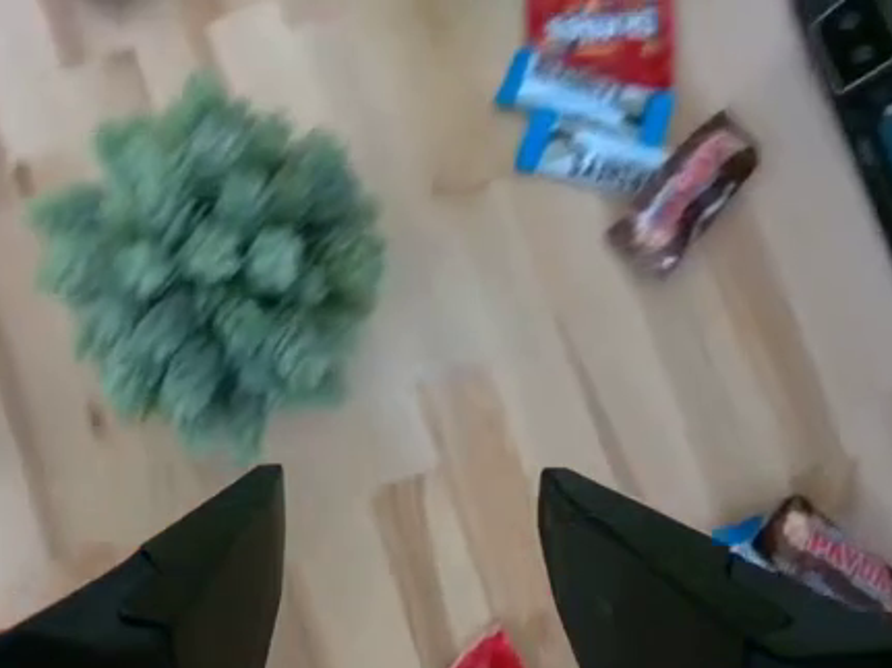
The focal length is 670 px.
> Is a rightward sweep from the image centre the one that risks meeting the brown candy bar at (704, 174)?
yes
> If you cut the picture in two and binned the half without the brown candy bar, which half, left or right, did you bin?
left
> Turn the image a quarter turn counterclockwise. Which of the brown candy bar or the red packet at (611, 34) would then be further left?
the red packet
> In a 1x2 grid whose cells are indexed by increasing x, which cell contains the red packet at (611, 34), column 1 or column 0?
column 1
